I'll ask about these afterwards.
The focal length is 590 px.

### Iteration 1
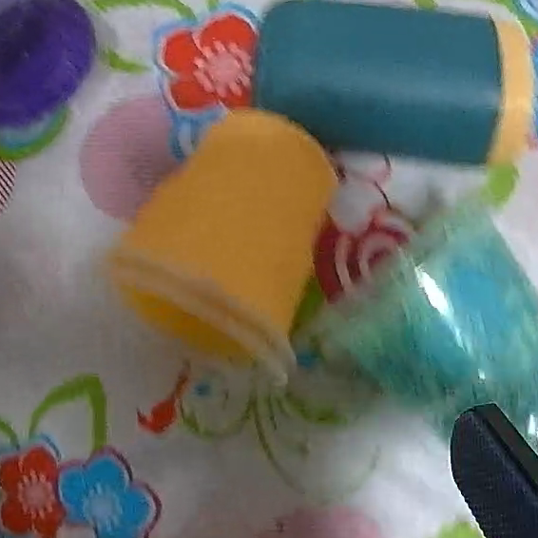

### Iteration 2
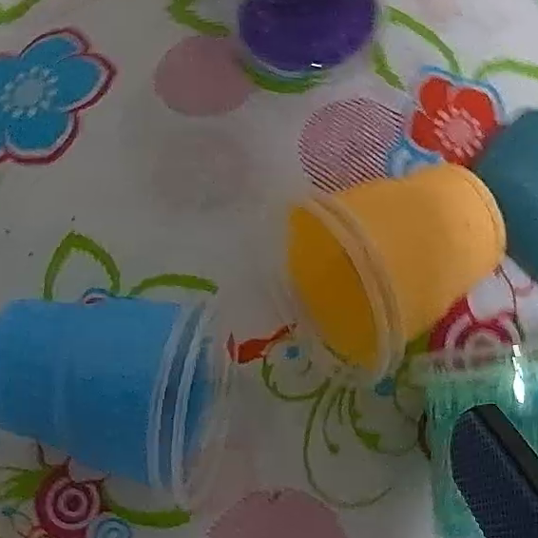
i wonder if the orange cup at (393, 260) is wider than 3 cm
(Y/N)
Y
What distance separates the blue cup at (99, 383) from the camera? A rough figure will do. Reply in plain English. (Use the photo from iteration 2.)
Estimated at 17 cm.
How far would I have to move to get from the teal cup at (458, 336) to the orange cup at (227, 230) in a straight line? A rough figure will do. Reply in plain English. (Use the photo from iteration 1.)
That's roughly 7 cm.
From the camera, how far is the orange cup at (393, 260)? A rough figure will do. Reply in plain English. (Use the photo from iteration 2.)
That's 18 cm.
